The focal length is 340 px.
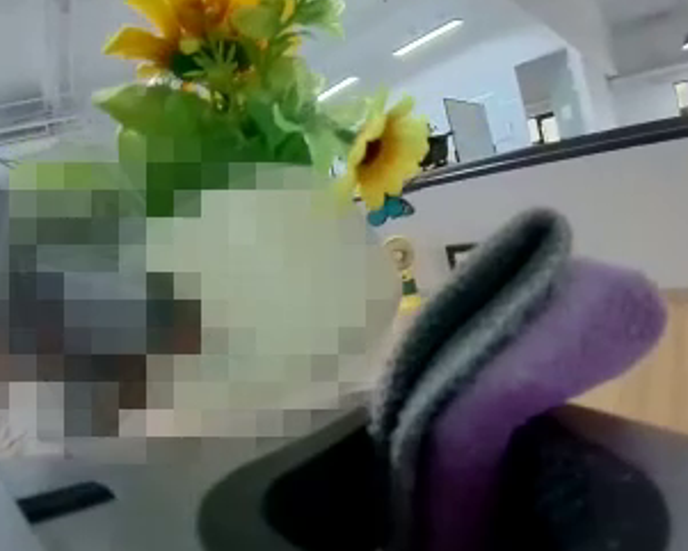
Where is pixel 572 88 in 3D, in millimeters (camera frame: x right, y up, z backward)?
(2975, 2486, -3454)

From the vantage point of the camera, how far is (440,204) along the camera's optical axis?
663 millimetres

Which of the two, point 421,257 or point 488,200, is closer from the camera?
point 488,200

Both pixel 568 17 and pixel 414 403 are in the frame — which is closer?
pixel 414 403

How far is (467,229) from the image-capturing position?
634mm

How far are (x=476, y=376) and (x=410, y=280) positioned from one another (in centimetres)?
66.1

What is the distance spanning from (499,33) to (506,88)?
0.837 m

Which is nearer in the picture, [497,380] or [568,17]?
[497,380]

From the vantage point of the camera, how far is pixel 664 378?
0.858 feet

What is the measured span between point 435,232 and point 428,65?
5306 millimetres

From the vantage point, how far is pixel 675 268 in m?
0.367

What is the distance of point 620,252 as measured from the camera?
1.399 ft

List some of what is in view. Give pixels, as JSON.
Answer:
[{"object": "folded purple-and-grey cloth", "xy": [494, 392]}]

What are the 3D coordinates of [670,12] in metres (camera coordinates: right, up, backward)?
(4.789, 3.948, -2.701)

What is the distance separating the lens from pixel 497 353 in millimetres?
65

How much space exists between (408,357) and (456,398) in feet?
0.044

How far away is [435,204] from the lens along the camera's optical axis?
0.671 metres

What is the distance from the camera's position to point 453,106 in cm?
310.2
